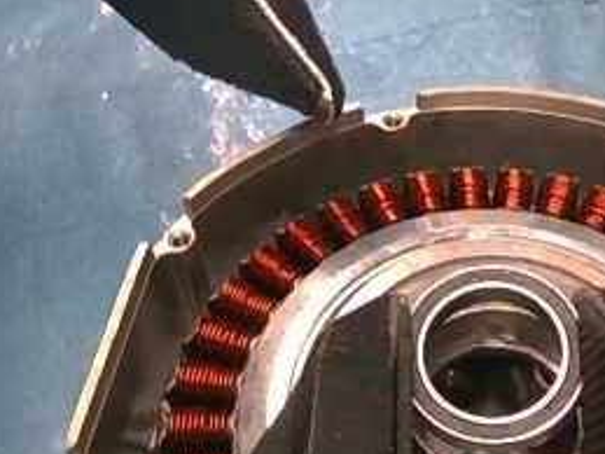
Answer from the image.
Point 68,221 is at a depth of 166 millimetres.
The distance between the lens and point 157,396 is 117 millimetres.
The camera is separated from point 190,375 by 113 millimetres.
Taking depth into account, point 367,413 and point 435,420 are 20 millimetres apart.
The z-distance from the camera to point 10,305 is 156 millimetres.
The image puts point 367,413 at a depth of 76 millimetres.
